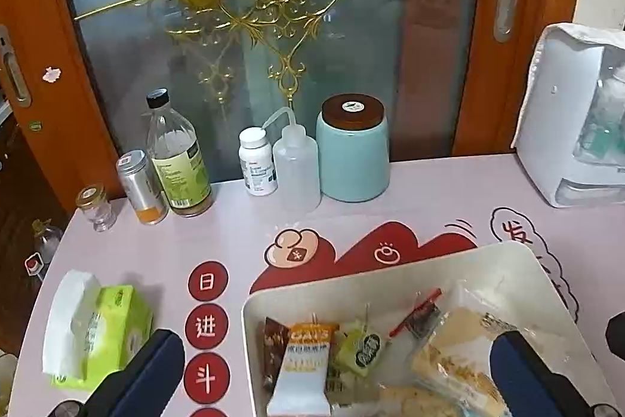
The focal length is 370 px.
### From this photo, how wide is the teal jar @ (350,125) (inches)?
about 3.8 inches

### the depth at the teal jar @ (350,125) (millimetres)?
about 467 millimetres

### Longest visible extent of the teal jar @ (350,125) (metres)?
about 0.157 metres

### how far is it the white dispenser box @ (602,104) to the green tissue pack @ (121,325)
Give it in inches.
about 27.1 inches

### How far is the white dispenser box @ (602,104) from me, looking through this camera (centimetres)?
about 41.0 centimetres

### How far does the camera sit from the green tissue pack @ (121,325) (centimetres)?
about 33.6 centimetres

